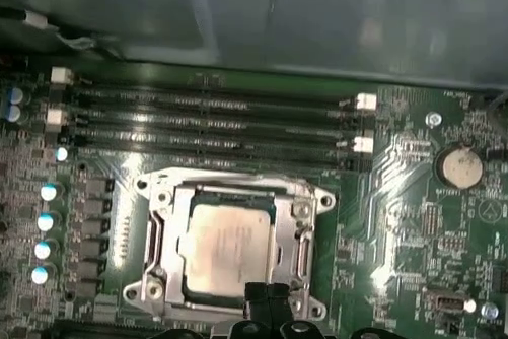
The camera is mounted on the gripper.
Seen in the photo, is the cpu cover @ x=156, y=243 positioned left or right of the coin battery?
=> Left
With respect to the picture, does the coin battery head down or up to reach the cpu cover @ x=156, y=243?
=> Down
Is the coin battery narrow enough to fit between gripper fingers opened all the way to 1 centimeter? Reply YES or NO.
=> NO
